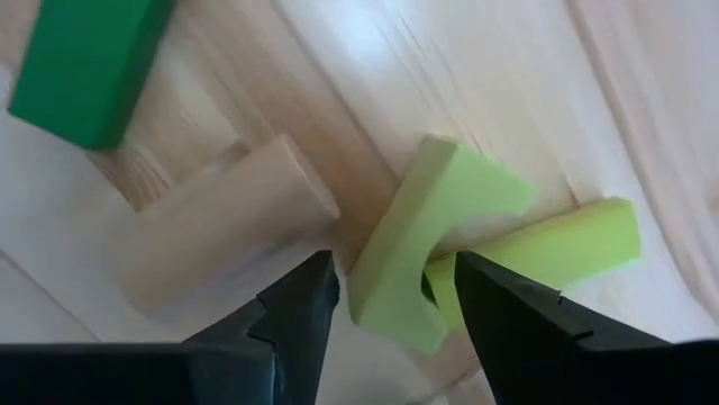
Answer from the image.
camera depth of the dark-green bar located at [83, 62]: 10 centimetres.
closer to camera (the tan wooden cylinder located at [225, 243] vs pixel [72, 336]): The tan wooden cylinder located at [225, 243].
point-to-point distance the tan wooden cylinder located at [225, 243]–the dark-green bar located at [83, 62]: 6 centimetres.
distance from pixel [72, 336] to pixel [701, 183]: 24 centimetres.
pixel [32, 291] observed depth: 13 centimetres.
